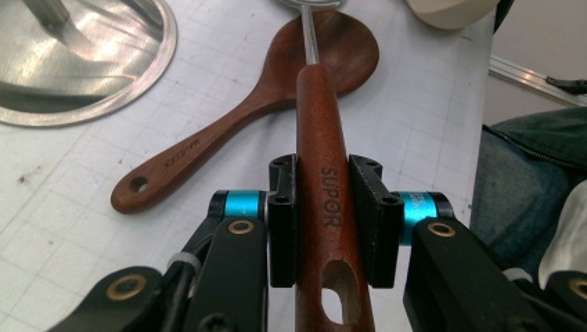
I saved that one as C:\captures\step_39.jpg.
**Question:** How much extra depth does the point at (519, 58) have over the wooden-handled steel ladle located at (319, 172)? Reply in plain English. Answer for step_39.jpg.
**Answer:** My estimate is 106.8 cm.

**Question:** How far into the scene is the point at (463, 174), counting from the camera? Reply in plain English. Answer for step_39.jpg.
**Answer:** Depth: 20.8 cm.

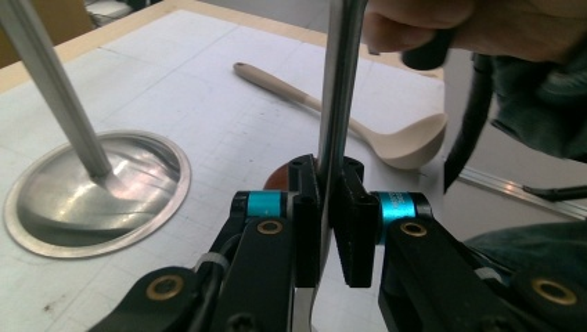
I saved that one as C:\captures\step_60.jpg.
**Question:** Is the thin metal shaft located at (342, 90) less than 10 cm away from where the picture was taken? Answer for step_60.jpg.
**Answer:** Yes.

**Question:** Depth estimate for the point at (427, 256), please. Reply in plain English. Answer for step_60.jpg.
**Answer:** It's about 6.1 cm away.

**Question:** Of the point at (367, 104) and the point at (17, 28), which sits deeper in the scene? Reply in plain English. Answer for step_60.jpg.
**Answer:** The point at (367, 104), by depth.

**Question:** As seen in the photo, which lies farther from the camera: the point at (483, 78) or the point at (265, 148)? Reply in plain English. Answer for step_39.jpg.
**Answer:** The point at (483, 78) is the farther one.

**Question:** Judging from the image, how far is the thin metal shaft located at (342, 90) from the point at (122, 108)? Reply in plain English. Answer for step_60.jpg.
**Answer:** ~34.6 cm

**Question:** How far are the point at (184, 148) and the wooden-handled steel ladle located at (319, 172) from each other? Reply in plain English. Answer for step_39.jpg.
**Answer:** approx 11.6 cm

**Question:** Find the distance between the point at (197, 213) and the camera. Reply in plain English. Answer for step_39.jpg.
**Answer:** Close to 17.6 cm.

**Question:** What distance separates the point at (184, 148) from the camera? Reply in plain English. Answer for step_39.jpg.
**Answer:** 17.7 cm, roughly.

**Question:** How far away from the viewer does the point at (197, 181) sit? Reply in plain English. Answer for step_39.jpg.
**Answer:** Roughly 18.4 cm from the viewpoint.

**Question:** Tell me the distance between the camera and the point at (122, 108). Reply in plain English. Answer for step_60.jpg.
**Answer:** 34.9 cm, roughly.

